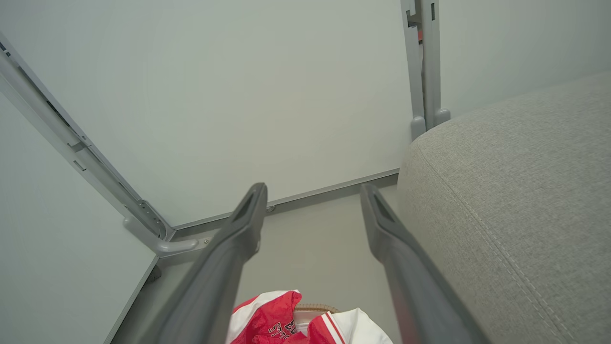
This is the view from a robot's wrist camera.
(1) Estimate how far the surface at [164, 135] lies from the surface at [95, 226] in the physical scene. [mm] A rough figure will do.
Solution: 317 millimetres
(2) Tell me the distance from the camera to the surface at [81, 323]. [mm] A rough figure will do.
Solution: 542 millimetres
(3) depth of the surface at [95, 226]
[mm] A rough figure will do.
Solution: 636 millimetres
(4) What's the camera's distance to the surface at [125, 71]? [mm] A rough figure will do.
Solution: 605 millimetres
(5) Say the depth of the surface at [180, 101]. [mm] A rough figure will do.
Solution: 649 millimetres
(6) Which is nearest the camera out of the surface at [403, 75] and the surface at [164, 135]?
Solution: The surface at [403, 75]
